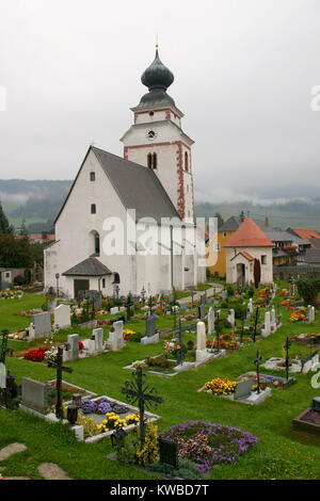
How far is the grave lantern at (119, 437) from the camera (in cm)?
679.1
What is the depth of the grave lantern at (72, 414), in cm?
739.8
